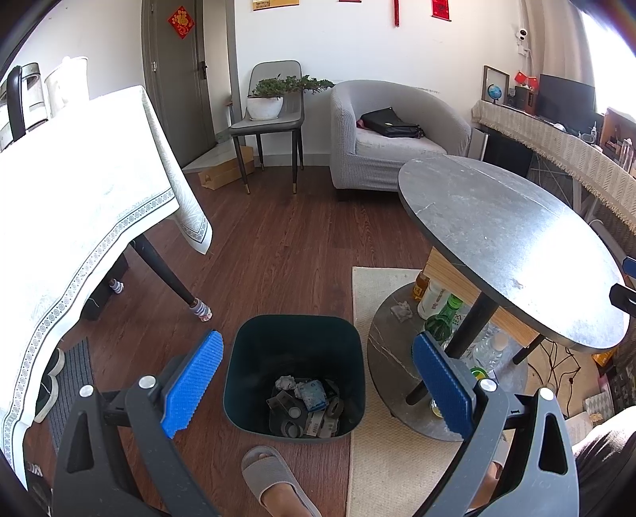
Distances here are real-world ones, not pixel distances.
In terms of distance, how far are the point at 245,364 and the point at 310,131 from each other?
1596mm

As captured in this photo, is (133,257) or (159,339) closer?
(159,339)

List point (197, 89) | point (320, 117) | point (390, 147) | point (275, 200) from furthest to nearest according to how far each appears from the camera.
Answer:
point (197, 89) → point (320, 117) → point (275, 200) → point (390, 147)

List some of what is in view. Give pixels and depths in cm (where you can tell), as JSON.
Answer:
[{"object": "grey slipper", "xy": [270, 477]}, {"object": "crumpled scrap", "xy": [402, 310], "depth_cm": 61.5}, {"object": "beige woven rug", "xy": [382, 457], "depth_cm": 43.8}, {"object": "pale patterned tablecloth", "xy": [80, 191]}, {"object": "dark teal square plastic bin", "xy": [294, 338], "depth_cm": 49.0}, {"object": "grey upholstered tub chair", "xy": [398, 135], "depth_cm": 112.5}]

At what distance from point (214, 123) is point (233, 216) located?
1.879m

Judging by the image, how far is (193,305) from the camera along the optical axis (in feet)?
2.293

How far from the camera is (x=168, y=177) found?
0.428m

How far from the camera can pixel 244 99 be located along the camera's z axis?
141.0 cm

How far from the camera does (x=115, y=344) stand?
0.655m

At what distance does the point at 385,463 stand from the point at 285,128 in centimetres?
143.8

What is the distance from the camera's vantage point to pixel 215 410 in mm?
538

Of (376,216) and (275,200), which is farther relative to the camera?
(275,200)

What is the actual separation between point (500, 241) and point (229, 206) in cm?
135.6

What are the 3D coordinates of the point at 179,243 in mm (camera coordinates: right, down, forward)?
(-690, -103, 1095)

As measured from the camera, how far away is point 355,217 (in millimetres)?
1194

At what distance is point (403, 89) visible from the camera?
1197 mm

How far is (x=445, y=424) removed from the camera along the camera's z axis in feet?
1.252

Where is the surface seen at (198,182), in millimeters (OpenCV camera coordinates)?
(-910, -625, 1663)
